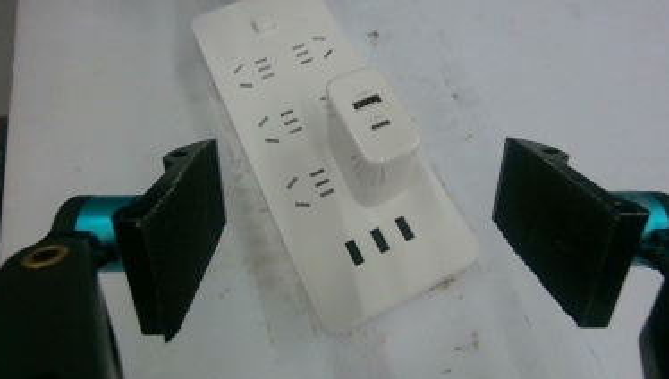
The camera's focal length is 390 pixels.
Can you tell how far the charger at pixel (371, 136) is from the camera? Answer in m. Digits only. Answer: 0.160
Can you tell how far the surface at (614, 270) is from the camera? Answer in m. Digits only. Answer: 0.078
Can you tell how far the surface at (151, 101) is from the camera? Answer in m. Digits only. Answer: 0.262
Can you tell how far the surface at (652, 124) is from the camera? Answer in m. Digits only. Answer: 0.251
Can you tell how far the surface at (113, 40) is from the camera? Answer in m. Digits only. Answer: 0.284
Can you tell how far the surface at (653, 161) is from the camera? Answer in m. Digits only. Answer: 0.240
